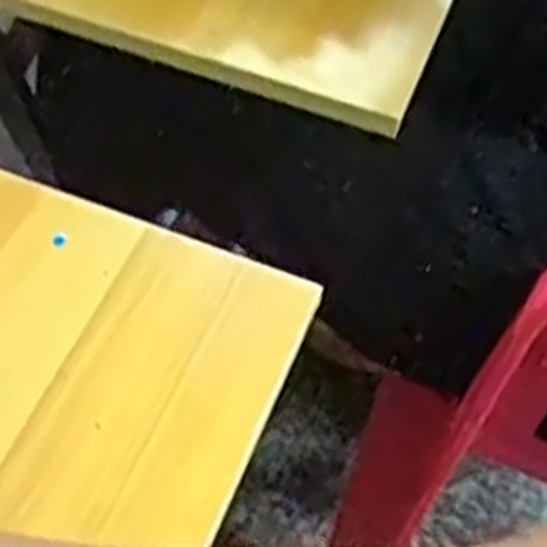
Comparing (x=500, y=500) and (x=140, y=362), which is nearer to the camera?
(x=140, y=362)

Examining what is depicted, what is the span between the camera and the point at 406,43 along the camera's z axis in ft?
1.867

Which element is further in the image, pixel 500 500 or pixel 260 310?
pixel 500 500

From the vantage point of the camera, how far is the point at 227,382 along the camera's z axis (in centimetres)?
40.8

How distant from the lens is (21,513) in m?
0.376

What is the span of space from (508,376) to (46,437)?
0.320 m

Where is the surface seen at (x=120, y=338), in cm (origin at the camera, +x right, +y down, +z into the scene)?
(-5.5, 2.4, 40.8)

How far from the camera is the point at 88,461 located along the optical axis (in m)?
0.387

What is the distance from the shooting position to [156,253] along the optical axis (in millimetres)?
430

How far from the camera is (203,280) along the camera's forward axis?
0.427 meters

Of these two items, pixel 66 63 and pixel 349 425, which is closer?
pixel 66 63

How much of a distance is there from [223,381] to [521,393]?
28.4cm

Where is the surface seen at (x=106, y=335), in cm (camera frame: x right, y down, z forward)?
(-6.1, 2.3, 40.9)

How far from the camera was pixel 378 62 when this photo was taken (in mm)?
554

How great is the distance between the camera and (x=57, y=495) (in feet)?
1.247

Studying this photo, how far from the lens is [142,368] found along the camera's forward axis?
0.402 meters

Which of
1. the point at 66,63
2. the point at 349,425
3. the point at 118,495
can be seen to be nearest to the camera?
the point at 118,495

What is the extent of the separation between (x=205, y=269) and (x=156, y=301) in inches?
1.03

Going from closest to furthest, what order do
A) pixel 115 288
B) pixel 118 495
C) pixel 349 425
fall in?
1. pixel 118 495
2. pixel 115 288
3. pixel 349 425

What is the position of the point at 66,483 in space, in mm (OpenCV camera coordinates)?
(-70, 71, 383)

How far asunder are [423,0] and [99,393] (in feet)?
0.997

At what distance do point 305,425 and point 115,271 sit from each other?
0.594m

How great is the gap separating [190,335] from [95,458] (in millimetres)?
56
